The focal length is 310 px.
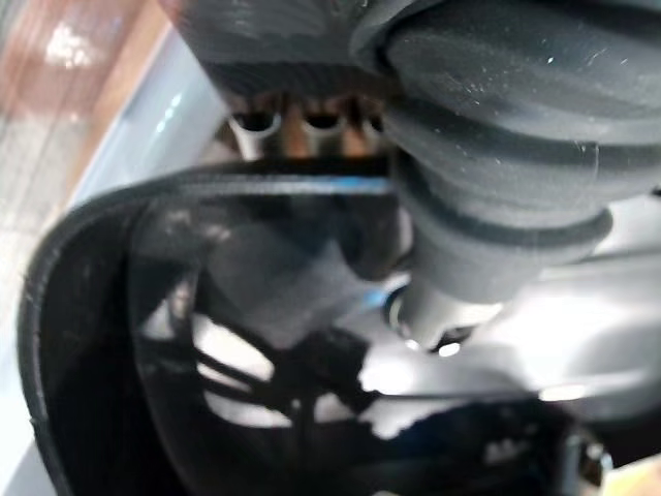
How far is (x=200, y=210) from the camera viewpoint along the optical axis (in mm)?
112

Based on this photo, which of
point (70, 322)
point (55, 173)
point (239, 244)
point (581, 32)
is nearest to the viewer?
point (581, 32)

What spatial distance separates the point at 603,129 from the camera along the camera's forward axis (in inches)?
1.85

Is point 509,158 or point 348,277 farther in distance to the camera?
point 348,277

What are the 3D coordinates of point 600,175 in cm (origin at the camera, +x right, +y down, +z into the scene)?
(4.2, -1.3, 5.0)

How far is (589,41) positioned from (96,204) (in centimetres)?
10.6

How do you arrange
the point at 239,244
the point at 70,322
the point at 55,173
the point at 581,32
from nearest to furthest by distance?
1. the point at 581,32
2. the point at 70,322
3. the point at 239,244
4. the point at 55,173

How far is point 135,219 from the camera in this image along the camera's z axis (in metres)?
0.101

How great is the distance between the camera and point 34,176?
44.5cm

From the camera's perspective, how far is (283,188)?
0.076m

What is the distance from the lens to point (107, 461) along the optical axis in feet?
0.381

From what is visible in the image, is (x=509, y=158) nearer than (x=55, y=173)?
Yes

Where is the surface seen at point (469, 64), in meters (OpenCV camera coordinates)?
(0.025, -0.038, 0.060)

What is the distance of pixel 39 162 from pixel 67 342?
515mm

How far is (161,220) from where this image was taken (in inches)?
4.27

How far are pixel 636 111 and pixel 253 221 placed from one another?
0.112m

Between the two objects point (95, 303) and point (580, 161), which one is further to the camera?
point (95, 303)

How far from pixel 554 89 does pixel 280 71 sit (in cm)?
5.5

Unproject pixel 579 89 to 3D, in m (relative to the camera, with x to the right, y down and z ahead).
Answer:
(0.039, -0.027, 0.050)

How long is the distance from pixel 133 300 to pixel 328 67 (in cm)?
11.1

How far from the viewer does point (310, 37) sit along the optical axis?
6.7 centimetres

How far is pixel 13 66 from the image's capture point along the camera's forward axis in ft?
1.250

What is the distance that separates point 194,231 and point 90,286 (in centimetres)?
3.6
